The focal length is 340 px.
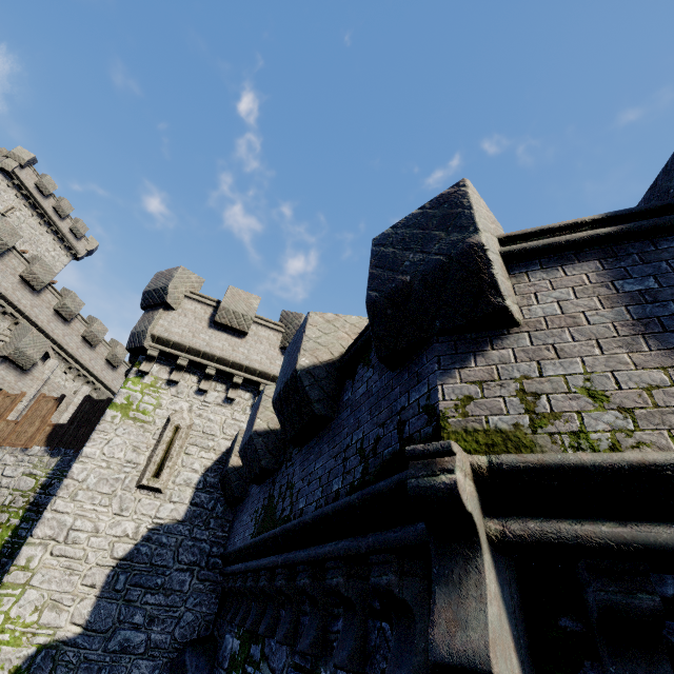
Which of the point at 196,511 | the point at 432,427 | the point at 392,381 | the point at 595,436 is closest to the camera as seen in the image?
the point at 595,436

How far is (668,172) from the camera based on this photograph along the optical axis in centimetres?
351

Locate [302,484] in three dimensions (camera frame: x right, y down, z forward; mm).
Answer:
(-524, 2264, 5156)

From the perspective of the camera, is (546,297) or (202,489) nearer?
(546,297)

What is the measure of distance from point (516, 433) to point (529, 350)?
75 centimetres

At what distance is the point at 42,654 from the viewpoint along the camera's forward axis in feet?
24.1

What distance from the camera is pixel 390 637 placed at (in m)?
3.01

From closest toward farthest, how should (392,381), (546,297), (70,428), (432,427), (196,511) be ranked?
(432,427) → (546,297) → (392,381) → (196,511) → (70,428)

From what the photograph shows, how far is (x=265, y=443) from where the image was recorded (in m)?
7.31

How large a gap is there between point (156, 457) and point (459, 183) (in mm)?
10736

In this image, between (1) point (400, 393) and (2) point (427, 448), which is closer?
(2) point (427, 448)

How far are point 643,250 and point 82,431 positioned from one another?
1585 centimetres

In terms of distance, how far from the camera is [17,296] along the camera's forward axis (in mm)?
21734

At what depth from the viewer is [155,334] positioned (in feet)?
38.7

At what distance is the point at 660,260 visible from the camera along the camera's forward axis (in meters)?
2.87

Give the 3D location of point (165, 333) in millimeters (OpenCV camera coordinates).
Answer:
(-6114, -132, 12039)

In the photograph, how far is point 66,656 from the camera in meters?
7.46

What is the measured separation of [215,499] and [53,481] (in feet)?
19.1

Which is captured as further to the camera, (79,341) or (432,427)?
(79,341)

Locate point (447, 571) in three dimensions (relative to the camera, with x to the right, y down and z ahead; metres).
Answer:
(0.68, 1.45, 2.08)

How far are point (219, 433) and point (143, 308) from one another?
5.67 meters

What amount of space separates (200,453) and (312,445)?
23.0 ft

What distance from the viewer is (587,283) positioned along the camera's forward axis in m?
2.97
